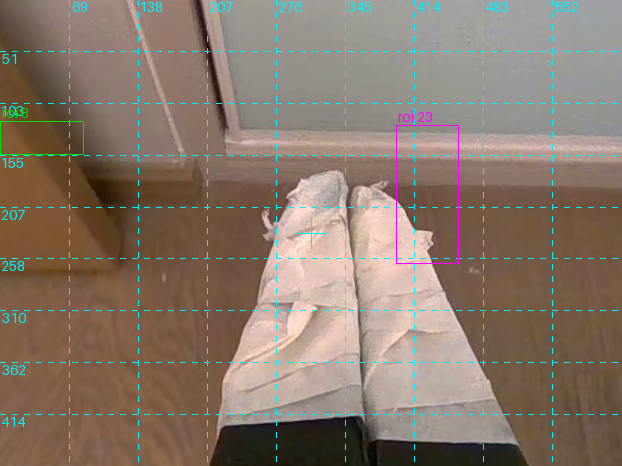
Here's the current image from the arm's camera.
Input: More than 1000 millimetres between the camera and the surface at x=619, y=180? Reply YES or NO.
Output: NO
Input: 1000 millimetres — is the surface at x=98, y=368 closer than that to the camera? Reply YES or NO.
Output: YES
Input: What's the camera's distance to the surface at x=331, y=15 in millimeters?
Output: 565 millimetres
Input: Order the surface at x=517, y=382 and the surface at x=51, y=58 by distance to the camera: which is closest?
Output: the surface at x=51, y=58
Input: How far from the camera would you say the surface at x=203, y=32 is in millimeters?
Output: 585 millimetres
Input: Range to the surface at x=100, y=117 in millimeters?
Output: 647 millimetres
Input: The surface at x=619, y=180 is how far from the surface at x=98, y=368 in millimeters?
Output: 620 millimetres
